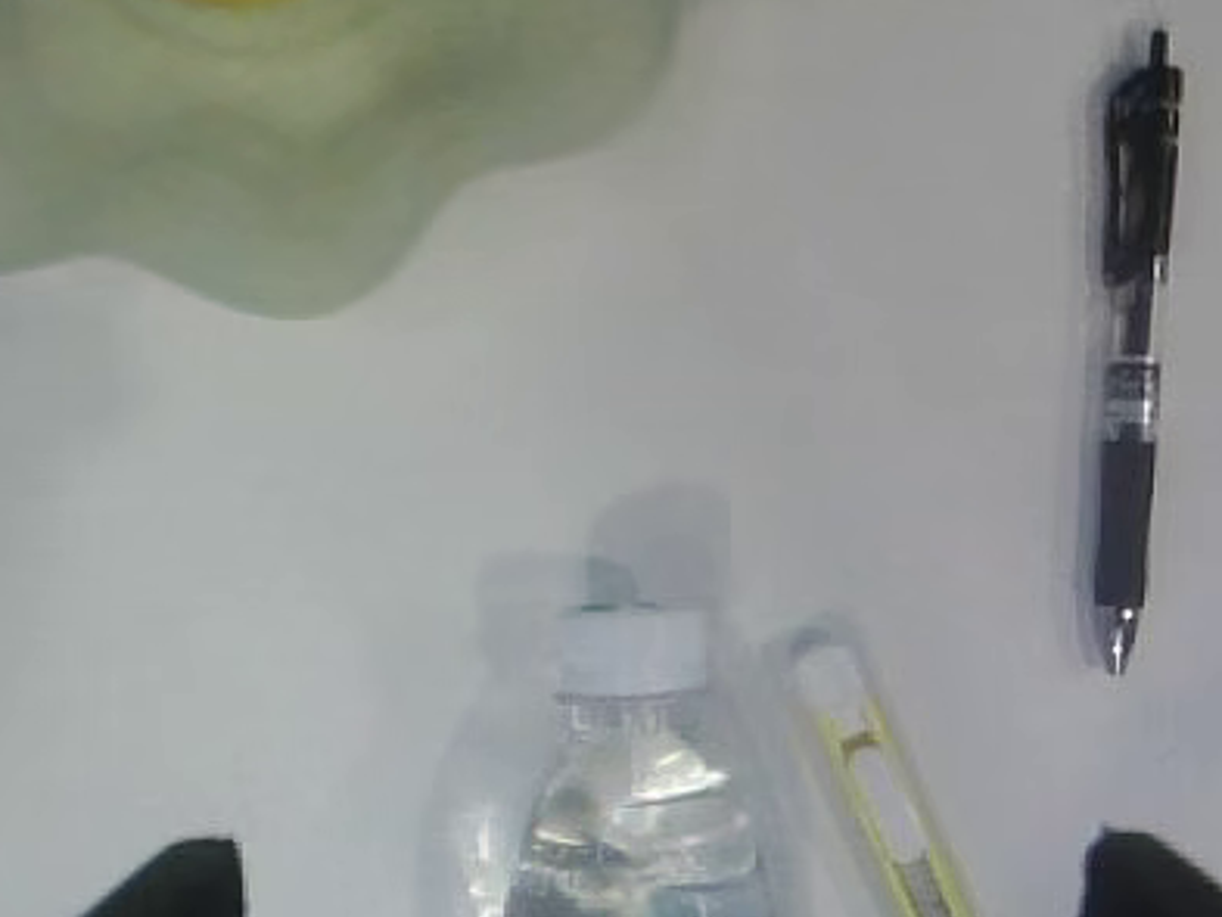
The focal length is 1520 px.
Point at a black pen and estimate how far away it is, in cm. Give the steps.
Pixel: (1145, 110)
Edges: (1106, 657), (1147, 61)
Span in the image = sqrt((1147 - 1106)^2 + (657 - 61)^2) = 597 px
True span: about 13.5 cm
Depth = focal length * true span / span in the image = 1520 * 13.5 / 597 = 34.4 cm
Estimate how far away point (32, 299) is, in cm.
34.8
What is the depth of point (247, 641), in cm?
35.1
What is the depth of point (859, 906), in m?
0.356
